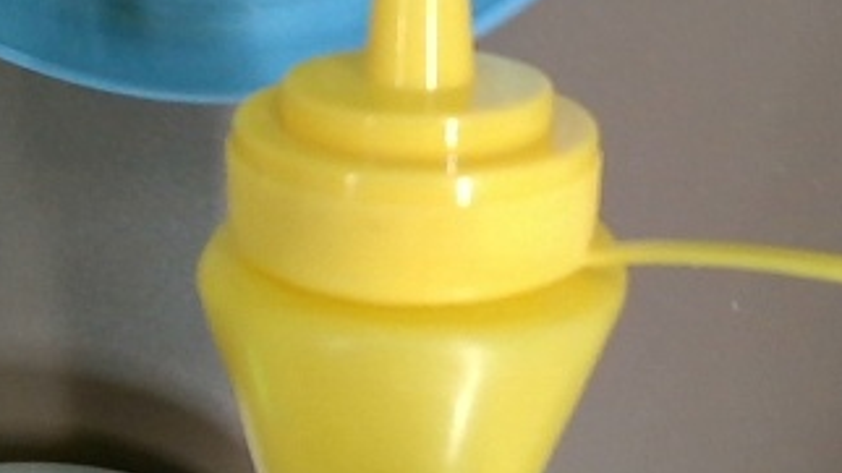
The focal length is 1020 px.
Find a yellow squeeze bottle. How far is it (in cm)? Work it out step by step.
Location: (411, 309)
Edges: (229, 365), (589, 265)
Apparent size = √((589 - 229)² + (365 - 265)²) = 374 px
True size ≈ 3.7 cm
Depth = focal length × true size / apparent size = 1020 × 3.7 / 374 = 10.1 cm
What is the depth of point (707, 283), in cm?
34.3
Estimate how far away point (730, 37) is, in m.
0.285
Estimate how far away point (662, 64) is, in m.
0.283
